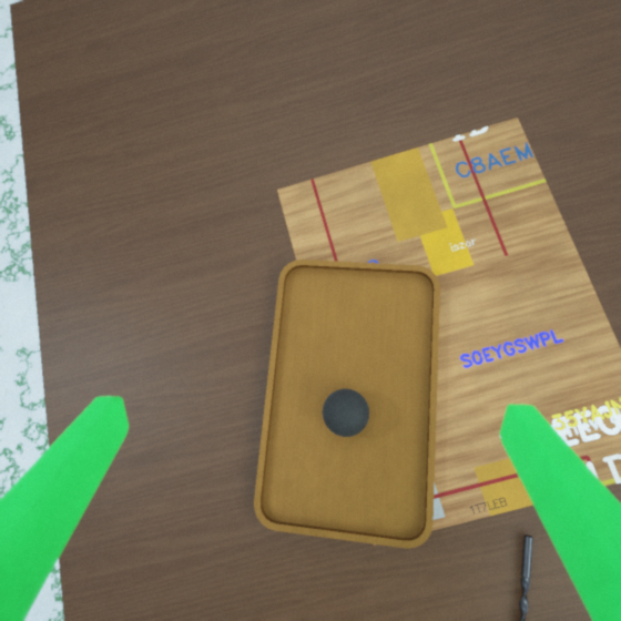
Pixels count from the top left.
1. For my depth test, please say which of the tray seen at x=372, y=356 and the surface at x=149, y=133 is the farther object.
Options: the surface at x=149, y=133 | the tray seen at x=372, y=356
the surface at x=149, y=133
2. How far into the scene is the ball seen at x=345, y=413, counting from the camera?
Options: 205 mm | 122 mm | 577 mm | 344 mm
344 mm
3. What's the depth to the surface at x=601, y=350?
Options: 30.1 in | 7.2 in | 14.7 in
14.7 in
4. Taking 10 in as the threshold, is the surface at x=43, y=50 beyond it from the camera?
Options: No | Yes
Yes
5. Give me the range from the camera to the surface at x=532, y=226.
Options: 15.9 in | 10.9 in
15.9 in
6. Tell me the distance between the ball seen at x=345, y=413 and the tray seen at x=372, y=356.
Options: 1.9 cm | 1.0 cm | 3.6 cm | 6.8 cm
6.8 cm
